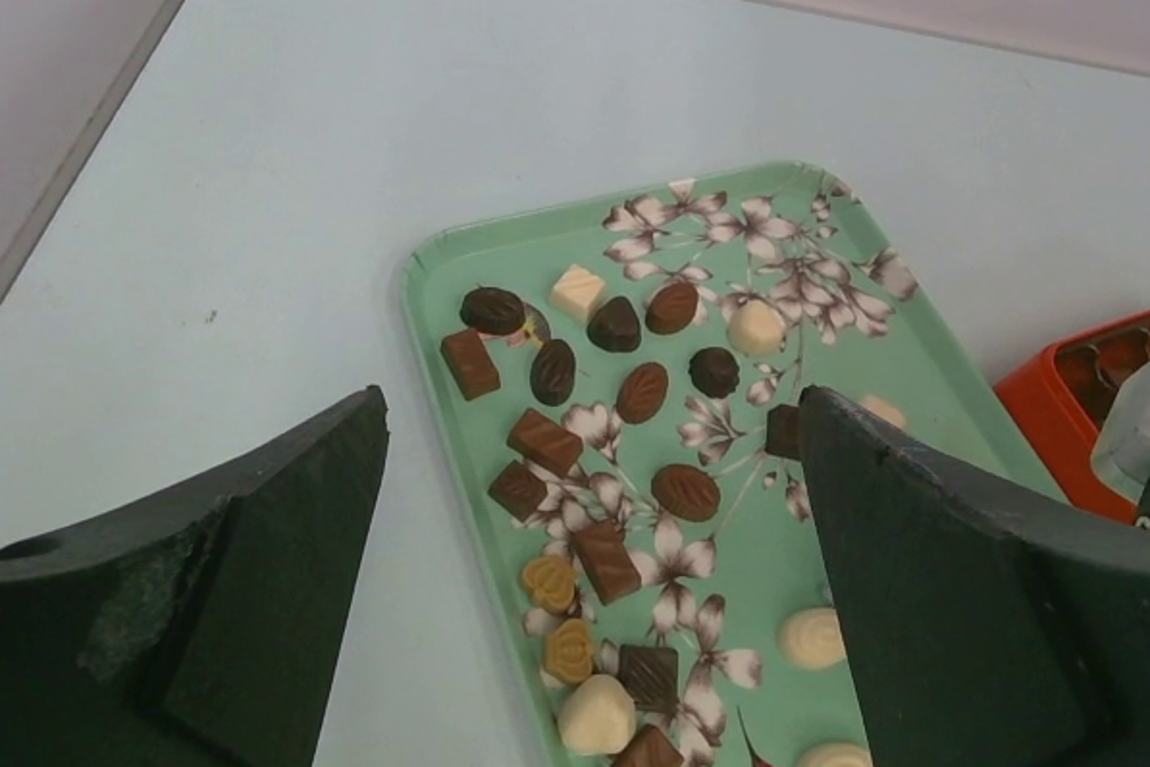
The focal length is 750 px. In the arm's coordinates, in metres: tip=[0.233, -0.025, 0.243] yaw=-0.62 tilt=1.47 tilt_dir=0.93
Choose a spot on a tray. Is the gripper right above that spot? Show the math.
Tray: at (779, 232)
Going straight down, the gripper lands at: (523, 633)
Error right in the image ≈ 0.156 m
Error up in the image ≈ 0.253 m
Image right, in the arm's axes = (cos(yaw), sin(yaw)) = (cos(-0.62), sin(-0.62)) = (0.814, -0.581)
Image up, in the arm's axes = (-sin(yaw), cos(yaw)) = (0.581, 0.814)
Move = error right * image right + error up * image up = 0.156 * (0.814, -0.581) + 0.253 * (0.581, 0.814) = (0.274, 0.115) m
New position = tip + move = (0.233, -0.025) + (0.274, 0.115) = (0.507, 0.090) m
Distance to move = sqrt(0.274^2 + 0.115^2) = 0.297 m
Lined up (within 0.02 m)? 0.297 >= 0.02, so no
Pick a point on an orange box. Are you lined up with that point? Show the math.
Orange box: at (1062, 392)
Going straight down, the gripper lands at: (523, 633)
Error right in the image ≈ 0.278 m
Error up in the image ≈ 0.117 m
Image right, in the arm's axes = (cos(yaw), sin(yaw)) = (cos(-0.62), sin(-0.62)) = (0.814, -0.581)
Image up, in the arm's axes = (-sin(yaw), cos(yaw)) = (0.581, 0.814)
Move = error right * image right + error up * image up = 0.278 * (0.814, -0.581) + 0.117 * (0.581, 0.814) = (0.294, -0.066) m
New position = tip + move = (0.233, -0.025) + (0.294, -0.066) = (0.527, -0.091) m
Distance to move = sqrt(0.294^2 + (-0.066)^2) = 0.301 m
Lined up (within 0.02 m)? 0.301 >= 0.02, so no
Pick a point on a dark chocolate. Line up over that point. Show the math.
Dark chocolate: at (613, 330)
Going straight down, the gripper lands at: (523, 633)
Error right in the image ≈ 0.041 m
Error up in the image ≈ 0.157 m
Image right, in the arm's axes = (cos(yaw), sin(yaw)) = (cos(-0.62), sin(-0.62)) = (0.814, -0.581)
Image up, in the arm's axes = (-sin(yaw), cos(yaw)) = (0.581, 0.814)
Move = error right * image right + error up * image up = 0.041 * (0.814, -0.581) + 0.157 * (0.581, 0.814) = (0.125, 0.104) m
New position = tip + move = (0.233, -0.025) + (0.125, 0.104) = (0.358, 0.079) m
Distance to move = sqrt(0.125^2 + 0.104^2) = 0.163 m
Lined up before the move (within 0.02 m)? 0.163 >= 0.02, so no
